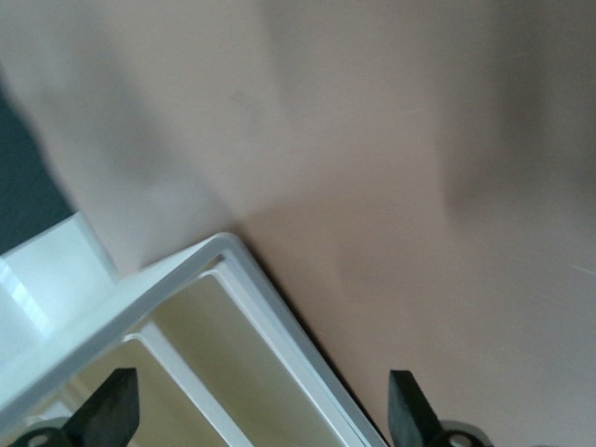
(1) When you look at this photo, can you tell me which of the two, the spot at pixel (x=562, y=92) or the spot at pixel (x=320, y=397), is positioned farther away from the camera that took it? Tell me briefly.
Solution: That's the spot at pixel (x=320, y=397).
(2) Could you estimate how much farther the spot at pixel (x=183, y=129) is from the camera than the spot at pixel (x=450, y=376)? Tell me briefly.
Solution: By about 0.053 metres.
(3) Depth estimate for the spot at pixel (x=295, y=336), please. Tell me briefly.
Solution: 0.322 metres.
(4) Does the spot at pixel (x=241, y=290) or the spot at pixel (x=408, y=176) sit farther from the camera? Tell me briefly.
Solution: Probably the spot at pixel (x=241, y=290).
